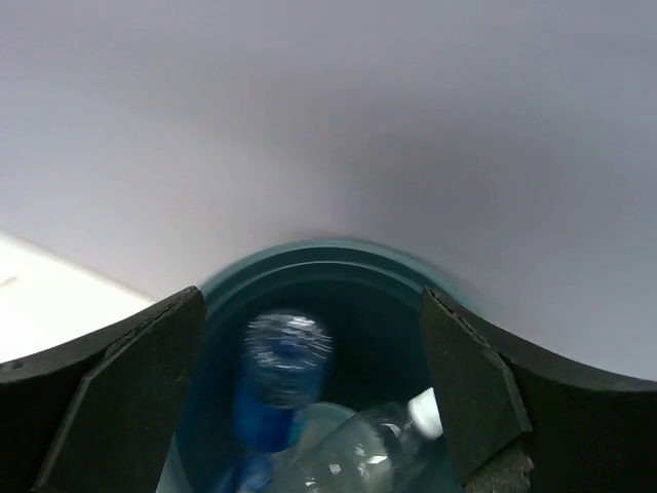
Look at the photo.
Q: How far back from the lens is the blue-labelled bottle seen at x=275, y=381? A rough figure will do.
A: 29 centimeters from the camera.
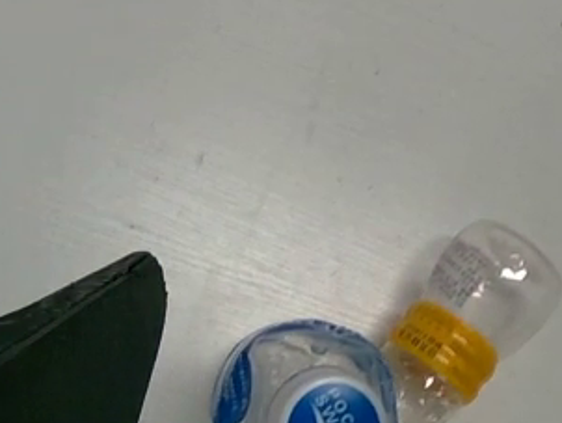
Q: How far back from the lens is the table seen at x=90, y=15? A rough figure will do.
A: 43 centimeters from the camera.
